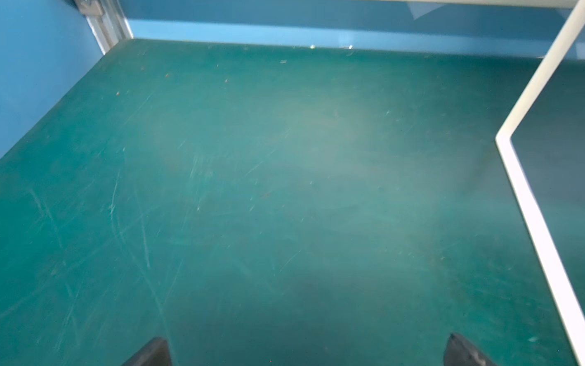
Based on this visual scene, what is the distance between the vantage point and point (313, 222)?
0.644 ft

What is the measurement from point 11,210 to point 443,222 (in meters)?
0.312

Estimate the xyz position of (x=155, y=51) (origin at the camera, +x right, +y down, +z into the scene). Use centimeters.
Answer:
(-16.9, -15.3, 35.1)

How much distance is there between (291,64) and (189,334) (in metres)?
0.275

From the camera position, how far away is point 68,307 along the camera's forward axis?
169 millimetres

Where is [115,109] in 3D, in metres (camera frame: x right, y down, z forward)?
(-0.173, -0.068, 0.282)

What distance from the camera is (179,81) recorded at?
1.011 ft

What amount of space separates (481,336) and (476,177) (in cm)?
11.5

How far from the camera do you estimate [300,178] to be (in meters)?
0.220

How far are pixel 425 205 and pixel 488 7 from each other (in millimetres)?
263

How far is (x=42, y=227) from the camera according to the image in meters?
0.202

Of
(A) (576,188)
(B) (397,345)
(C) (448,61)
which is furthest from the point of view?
(C) (448,61)

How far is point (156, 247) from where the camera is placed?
0.189m

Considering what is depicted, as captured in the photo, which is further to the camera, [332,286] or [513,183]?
[513,183]

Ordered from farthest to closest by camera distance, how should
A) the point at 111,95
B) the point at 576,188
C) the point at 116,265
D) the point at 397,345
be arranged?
1. the point at 111,95
2. the point at 576,188
3. the point at 116,265
4. the point at 397,345

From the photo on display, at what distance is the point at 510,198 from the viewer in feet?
0.667

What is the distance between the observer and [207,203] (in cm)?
20.8

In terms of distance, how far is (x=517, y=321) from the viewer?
154mm

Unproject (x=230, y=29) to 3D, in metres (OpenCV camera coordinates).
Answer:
(-0.081, -0.190, 0.366)

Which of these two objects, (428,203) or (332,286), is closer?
(332,286)

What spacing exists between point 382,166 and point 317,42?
0.724ft

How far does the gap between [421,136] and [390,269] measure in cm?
12.8

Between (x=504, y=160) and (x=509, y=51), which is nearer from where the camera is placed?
(x=504, y=160)
